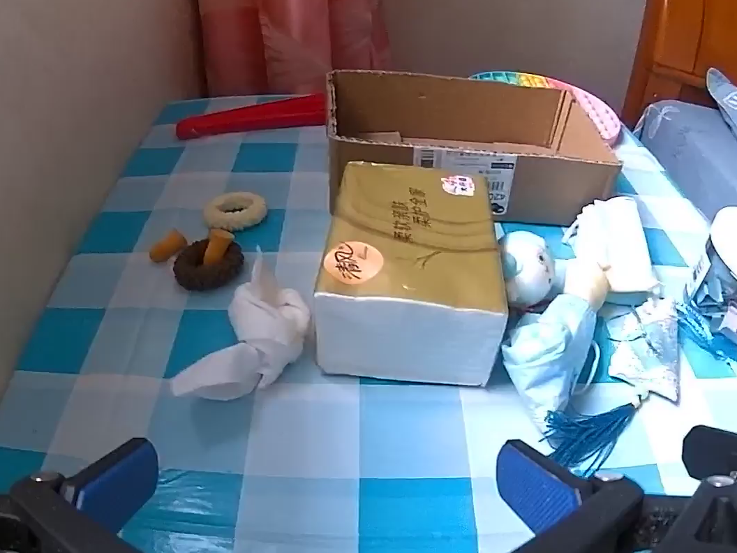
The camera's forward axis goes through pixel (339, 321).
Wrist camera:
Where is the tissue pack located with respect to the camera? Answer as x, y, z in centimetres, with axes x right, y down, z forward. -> (3.9, -1.6, 24.6)
